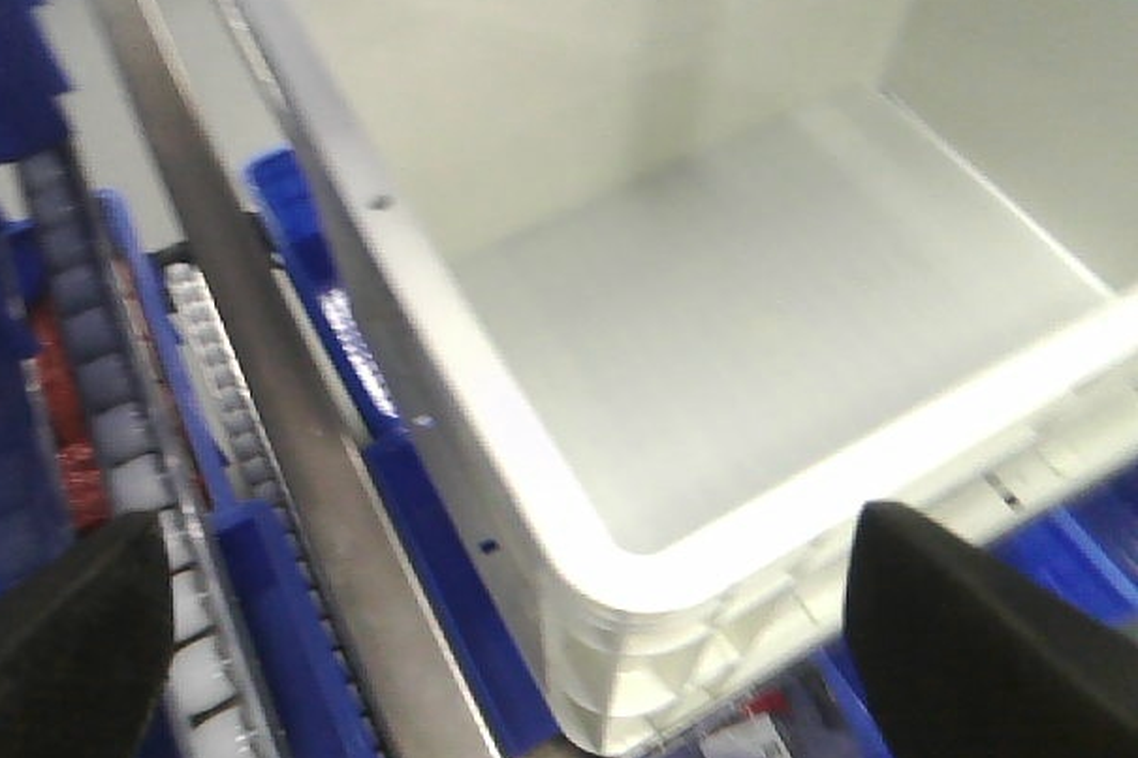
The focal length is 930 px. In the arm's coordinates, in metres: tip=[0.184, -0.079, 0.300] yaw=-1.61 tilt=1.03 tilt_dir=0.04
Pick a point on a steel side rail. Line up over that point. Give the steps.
Steel side rail: pixel (292, 414)
Spot straight below the gripper: below the image
Gap right in the image ~ -0.140 m
Gap up in the image ~ 0.201 m
Image right, in the arm's axes = (cos(yaw), sin(yaw)) = (cos(-1.61), sin(-1.61)) = (-0.039, -0.999)
Image up, in the arm's axes = (-sin(yaw), cos(yaw)) = (0.999, -0.039)
Move = gap right * image right + gap up * image up = -0.140 * (-0.039, -0.999) + 0.201 * (0.999, -0.039) = (0.206, 0.132) m
Goal = tip + move = (0.184, -0.079) + (0.206, 0.132) = (0.390, 0.053) m
Distance to move = sqrt(0.206**2 + 0.132**2) = 0.245 m
Lined up before moving (within 0.02 m)? 0.245 >= 0.02, so no
